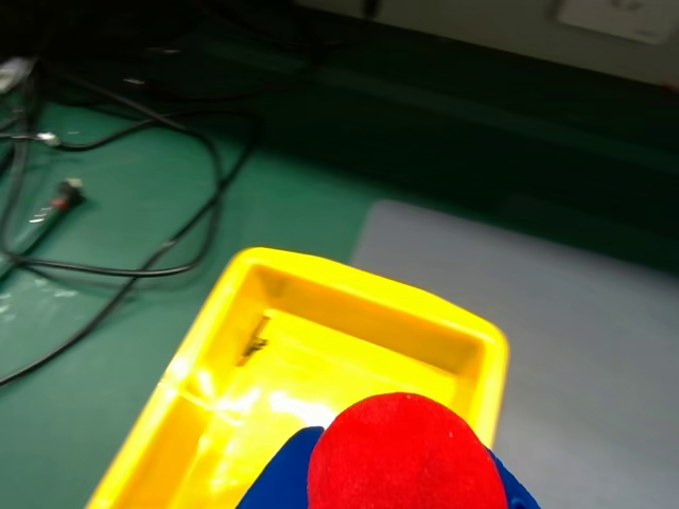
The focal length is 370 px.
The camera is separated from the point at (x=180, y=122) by 31.1 cm.
